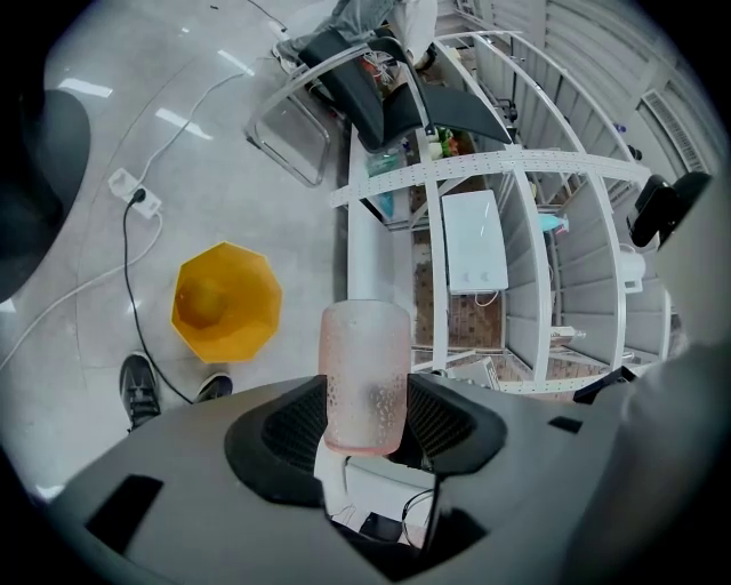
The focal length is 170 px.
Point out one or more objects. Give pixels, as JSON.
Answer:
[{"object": "cup", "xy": [363, 376]}]

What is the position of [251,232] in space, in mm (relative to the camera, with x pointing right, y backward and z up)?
(-453, -591, 235)

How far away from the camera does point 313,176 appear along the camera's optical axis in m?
0.897

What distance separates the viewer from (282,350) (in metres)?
0.699

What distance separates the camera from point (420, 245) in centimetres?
146.5

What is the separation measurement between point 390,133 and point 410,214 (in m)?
0.922

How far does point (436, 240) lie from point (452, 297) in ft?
2.396

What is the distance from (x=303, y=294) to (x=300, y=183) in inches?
23.77

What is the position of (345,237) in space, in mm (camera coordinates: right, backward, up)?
(-146, -1163, 382)

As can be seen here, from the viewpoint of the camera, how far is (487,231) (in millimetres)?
680

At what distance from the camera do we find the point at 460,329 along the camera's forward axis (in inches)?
50.07

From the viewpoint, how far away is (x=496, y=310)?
115.2cm

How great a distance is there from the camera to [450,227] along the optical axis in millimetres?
767

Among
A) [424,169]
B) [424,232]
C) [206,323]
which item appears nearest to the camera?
[206,323]

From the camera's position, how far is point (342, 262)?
44.25 inches

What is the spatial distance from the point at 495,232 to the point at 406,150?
0.872 metres

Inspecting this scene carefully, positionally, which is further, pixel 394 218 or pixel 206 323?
pixel 394 218

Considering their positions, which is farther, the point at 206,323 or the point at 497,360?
the point at 497,360
